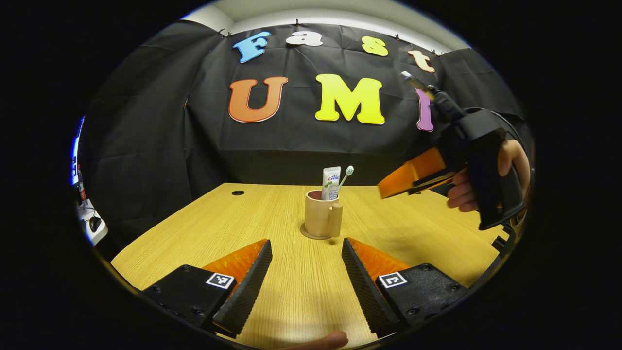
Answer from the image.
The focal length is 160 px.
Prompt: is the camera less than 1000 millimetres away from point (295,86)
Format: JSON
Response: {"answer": true}

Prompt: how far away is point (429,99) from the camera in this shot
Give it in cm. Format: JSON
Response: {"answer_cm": 59.3}

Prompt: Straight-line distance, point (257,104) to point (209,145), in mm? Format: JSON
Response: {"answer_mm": 310}

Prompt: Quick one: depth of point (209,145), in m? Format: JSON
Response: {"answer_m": 0.603}

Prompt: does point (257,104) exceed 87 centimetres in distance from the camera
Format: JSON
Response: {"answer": false}

